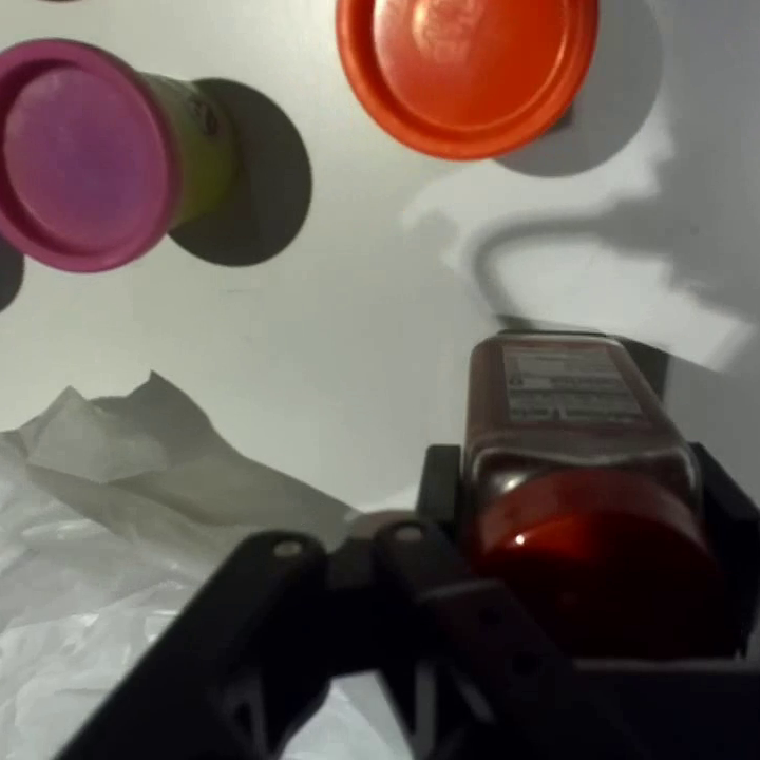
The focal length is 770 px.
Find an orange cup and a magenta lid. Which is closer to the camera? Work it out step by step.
Orange cup: at (464, 67), depth: about 15.2 cm
Magenta lid: at (70, 140), depth: about 17.6 cm
Depths: 15.2 < 17.6
Answer: orange cup
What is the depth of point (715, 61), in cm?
19.0
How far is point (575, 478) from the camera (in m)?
0.127
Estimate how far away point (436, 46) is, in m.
0.152
